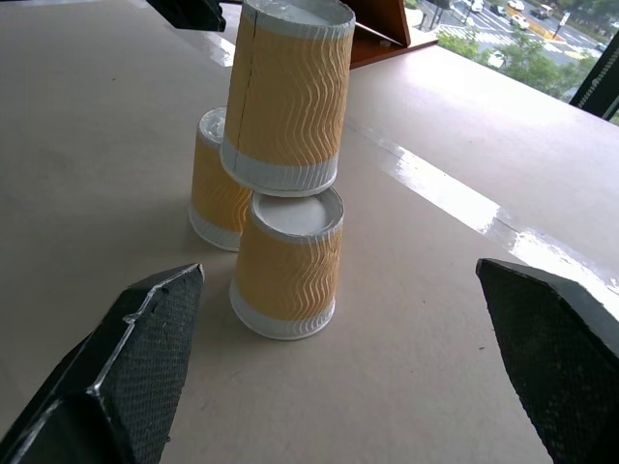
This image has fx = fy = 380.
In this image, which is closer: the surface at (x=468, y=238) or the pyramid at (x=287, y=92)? the pyramid at (x=287, y=92)
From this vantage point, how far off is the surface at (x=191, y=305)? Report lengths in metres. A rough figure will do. about 0.09 metres
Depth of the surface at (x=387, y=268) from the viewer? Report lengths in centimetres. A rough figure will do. about 29 centimetres
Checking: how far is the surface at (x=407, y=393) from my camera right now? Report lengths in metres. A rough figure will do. about 0.22 metres
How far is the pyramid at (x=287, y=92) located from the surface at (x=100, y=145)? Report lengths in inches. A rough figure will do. about 10 inches
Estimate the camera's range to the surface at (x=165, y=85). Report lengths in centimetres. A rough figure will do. about 45 centimetres
